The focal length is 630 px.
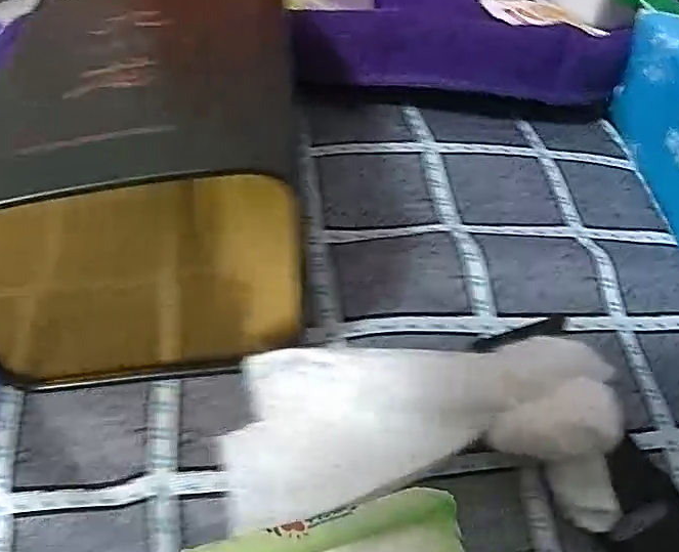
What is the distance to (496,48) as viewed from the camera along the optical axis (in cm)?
21.8

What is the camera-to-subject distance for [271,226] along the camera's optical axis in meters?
0.122

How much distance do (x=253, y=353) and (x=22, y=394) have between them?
62 mm

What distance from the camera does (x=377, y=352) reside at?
0.147 metres

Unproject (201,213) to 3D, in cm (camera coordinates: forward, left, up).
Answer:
(11.6, 2.5, 1.2)

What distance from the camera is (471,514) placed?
0.132m

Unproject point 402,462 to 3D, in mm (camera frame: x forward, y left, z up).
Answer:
(131, -14, -40)

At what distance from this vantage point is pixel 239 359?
15.3 cm

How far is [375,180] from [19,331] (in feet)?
0.391

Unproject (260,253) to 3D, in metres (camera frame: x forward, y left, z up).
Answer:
(0.126, 0.016, 0.005)

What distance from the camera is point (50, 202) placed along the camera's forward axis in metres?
0.108

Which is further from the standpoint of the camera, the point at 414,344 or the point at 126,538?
the point at 414,344

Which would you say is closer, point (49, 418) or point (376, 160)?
point (49, 418)

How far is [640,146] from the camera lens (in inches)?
8.86

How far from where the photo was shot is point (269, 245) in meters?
0.125

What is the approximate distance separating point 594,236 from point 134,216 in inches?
5.84

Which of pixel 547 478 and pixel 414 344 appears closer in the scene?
pixel 547 478

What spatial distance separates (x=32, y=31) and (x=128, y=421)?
0.388 ft

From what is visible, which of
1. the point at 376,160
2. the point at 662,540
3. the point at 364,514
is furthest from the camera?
the point at 376,160

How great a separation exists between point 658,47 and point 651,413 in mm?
137

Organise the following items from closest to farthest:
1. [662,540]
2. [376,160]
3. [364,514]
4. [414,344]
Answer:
[364,514] → [662,540] → [414,344] → [376,160]

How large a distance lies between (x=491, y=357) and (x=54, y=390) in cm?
10.8

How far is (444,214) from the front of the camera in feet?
0.653
